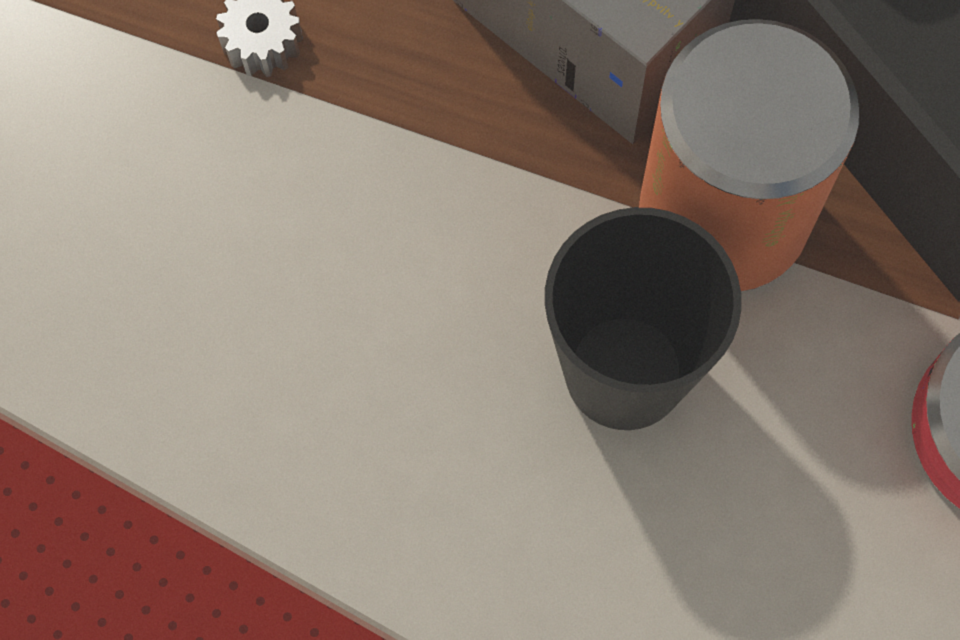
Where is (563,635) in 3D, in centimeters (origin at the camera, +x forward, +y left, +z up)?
(65.2, -3.3, -12.6)

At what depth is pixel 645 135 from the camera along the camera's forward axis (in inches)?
28.44

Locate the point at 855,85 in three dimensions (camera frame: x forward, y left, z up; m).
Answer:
(0.665, -0.153, 0.096)

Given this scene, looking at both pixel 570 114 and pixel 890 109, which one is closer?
pixel 890 109

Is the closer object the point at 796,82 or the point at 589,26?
the point at 796,82

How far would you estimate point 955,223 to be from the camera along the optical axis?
2.156 ft

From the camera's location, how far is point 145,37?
0.742 metres

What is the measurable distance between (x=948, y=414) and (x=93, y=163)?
14.96 inches

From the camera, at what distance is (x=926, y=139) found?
0.638 m

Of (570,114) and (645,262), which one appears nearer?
(645,262)

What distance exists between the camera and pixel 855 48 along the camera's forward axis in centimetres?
65.1

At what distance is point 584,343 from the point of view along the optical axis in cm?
68.8

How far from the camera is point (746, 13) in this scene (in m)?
0.716

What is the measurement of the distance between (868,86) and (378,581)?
0.921 feet

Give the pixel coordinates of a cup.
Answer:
(639, 313)

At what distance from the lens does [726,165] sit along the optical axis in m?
0.597

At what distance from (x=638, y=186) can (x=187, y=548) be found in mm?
783

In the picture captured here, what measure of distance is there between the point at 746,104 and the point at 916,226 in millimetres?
126
